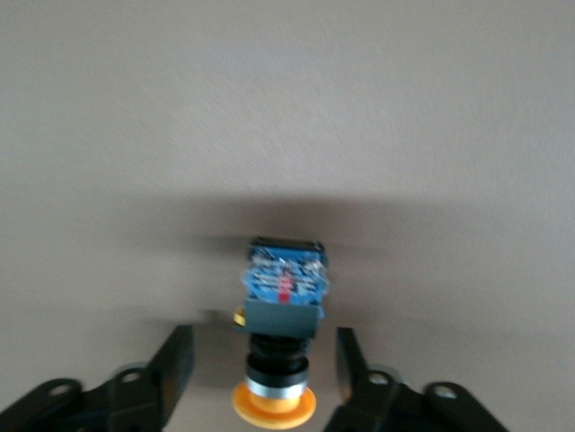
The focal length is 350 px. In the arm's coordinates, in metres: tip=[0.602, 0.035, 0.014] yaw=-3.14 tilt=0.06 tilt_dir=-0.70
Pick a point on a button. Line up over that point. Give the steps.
Button: pixel (274, 395)
Spot straight below the gripper: (266, 344)
Offset right in the picture ≈ 0.005 m
Offset up in the picture ≈ -0.016 m
Picture right, in the arm's axes = (cos(yaw), sin(yaw)) = (cos(-3.14), sin(-3.14)) = (-1.000, -0.002)
Picture up, in the arm's axes = (-sin(yaw), cos(yaw)) = (0.002, -1.000)
Move = offset right × picture right + offset up × picture up = 0.005 × (-1.000, -0.002) + (-0.016) × (0.002, -1.000) = (-0.005, 0.016) m
New position = tip + move = (0.602, 0.035) + (-0.005, 0.016) = (0.597, 0.051) m
Length of the move = √((-0.005)² + 0.016²) = 0.017 m
Lined up before moving (within 0.02 m)? 0.017 < 0.02, so yes
